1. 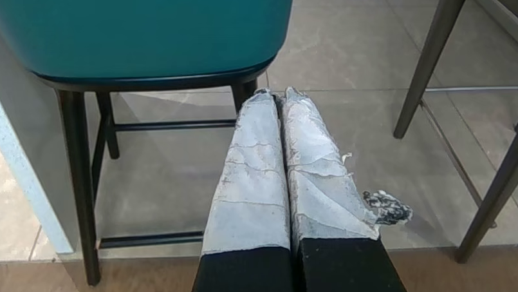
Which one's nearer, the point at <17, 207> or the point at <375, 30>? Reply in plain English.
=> It looks like the point at <17, 207> is nearer.
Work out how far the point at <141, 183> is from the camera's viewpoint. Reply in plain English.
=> Roughly 108.1 centimetres.
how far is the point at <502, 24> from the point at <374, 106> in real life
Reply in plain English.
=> Approximately 78.4 centimetres.
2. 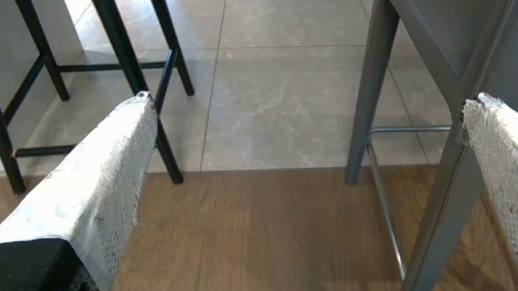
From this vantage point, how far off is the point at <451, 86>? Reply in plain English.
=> Roughly 37.5 centimetres.
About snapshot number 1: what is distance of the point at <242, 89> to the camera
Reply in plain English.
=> I'd say 62.4 centimetres.
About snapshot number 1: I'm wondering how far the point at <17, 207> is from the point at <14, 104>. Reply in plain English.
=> Around 45.7 centimetres.
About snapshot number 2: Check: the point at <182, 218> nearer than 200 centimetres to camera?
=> Yes.
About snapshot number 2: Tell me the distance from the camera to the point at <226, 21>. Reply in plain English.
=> 159.6 centimetres.
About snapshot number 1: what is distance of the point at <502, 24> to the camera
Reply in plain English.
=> I'd say 168.7 centimetres.
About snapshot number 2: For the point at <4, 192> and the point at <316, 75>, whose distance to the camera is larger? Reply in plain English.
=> the point at <316, 75>
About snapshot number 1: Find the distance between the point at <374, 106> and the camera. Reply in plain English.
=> 134.8 centimetres.
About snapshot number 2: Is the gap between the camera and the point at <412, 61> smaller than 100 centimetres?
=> No.
